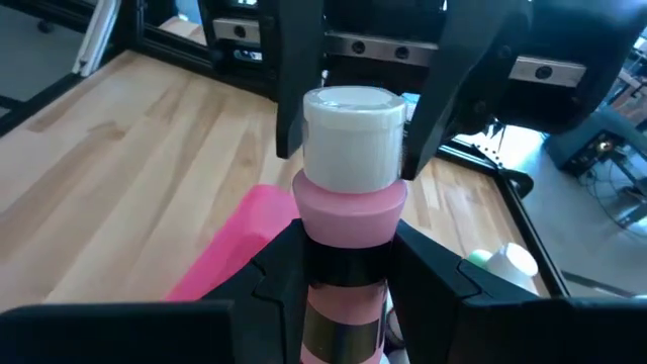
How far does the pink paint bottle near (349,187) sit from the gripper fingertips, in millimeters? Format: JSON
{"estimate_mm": 32}
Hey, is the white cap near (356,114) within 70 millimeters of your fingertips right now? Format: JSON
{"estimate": true}
